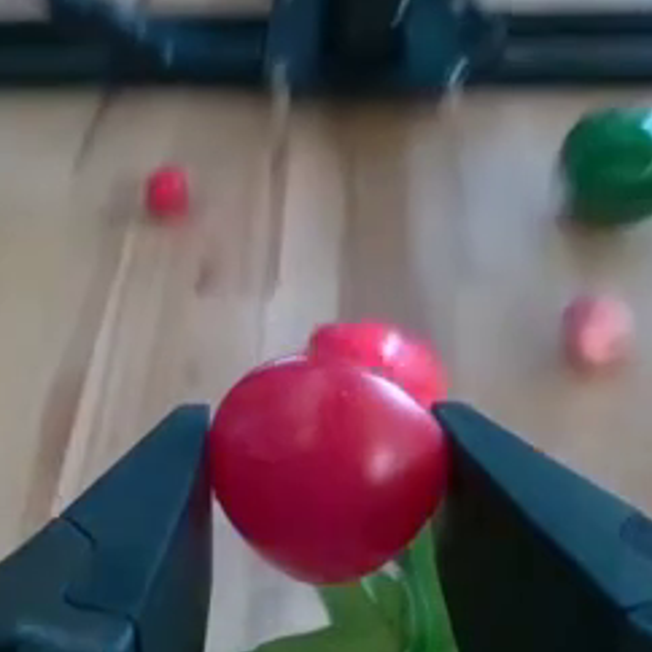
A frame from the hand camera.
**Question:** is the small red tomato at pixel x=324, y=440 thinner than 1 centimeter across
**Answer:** no

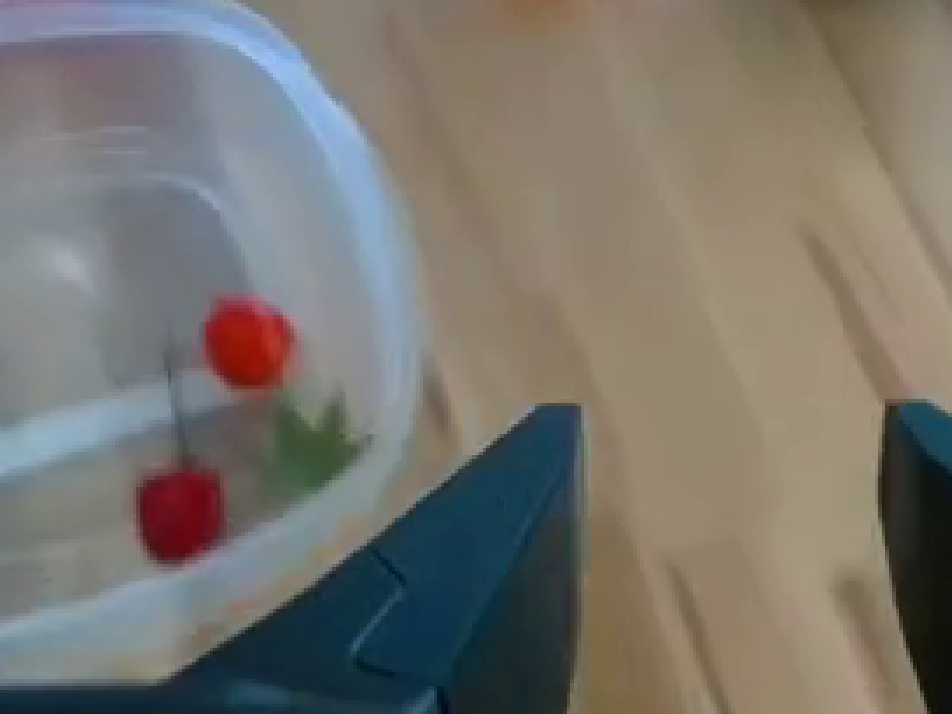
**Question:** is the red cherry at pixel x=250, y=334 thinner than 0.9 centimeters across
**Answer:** no

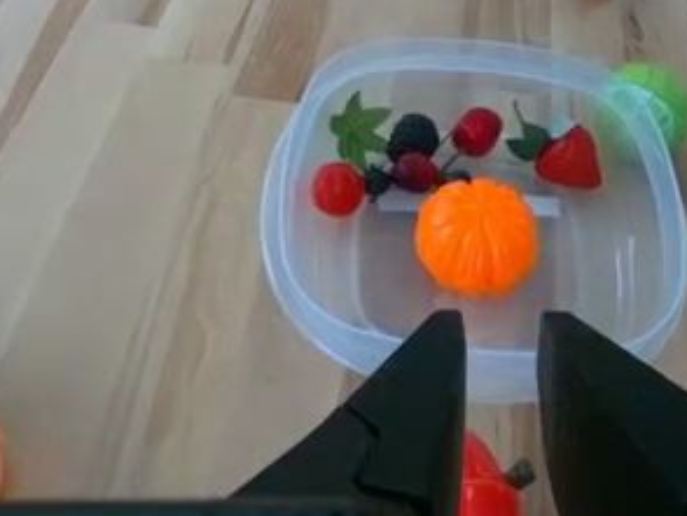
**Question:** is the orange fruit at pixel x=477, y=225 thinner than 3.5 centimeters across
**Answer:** no

